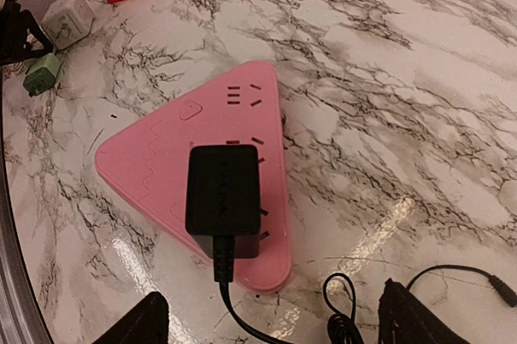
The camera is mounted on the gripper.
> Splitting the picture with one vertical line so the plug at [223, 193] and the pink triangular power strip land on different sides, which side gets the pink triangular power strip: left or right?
Left
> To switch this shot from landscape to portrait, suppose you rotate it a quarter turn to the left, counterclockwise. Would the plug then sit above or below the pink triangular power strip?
Above
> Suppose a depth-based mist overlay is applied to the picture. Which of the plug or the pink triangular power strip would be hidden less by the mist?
The plug
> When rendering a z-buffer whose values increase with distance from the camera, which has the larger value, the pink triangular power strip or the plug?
The pink triangular power strip
